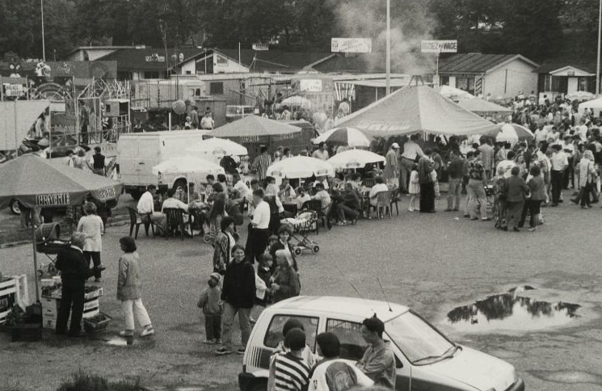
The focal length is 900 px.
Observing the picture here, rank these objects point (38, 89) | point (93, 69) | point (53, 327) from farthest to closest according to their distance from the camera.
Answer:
point (93, 69) → point (38, 89) → point (53, 327)

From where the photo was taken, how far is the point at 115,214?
2541 cm

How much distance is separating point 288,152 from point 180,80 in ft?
103

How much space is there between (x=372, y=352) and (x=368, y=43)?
4941 centimetres

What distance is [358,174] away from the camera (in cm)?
2585

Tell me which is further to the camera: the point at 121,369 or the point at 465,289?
the point at 465,289

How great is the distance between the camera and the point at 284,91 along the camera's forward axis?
161 ft

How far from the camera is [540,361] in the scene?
39.7 ft

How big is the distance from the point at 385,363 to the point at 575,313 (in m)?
7.55

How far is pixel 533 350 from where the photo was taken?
1261 centimetres

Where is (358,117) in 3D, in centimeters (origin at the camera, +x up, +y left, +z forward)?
(240, -176, 2786)

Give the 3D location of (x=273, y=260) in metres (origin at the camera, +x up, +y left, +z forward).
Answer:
(-1.04, 0.44, 14.33)

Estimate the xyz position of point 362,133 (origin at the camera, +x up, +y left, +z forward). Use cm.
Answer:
(195, -194, 2860)

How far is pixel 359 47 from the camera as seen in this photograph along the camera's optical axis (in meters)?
56.3

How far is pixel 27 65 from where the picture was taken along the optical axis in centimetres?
6328

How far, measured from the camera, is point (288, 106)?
45294mm

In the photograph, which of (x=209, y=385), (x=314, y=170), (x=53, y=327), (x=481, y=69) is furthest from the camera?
(x=481, y=69)

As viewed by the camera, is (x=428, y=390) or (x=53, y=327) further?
(x=53, y=327)

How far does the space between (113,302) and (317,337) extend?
30.1ft

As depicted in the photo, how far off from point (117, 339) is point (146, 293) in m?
2.71

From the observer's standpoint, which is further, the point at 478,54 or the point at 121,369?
the point at 478,54

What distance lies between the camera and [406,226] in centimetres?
2267

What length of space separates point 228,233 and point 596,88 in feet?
161
